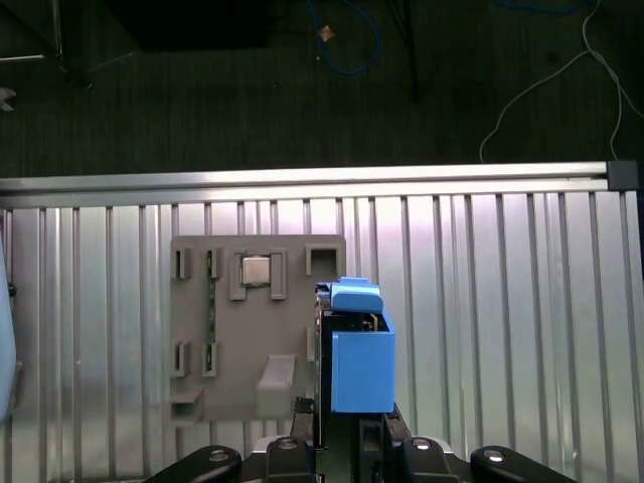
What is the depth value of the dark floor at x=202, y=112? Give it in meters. 1.272 m from the camera.
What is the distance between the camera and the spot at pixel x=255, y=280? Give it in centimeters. 45.8 cm.
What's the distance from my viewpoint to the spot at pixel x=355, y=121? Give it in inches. Estimated at 51.0 in.
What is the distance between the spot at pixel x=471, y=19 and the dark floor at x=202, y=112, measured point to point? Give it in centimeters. Looks like 95.9 cm.
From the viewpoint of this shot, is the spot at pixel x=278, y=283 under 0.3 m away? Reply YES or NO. NO
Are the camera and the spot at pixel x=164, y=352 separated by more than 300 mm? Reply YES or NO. YES
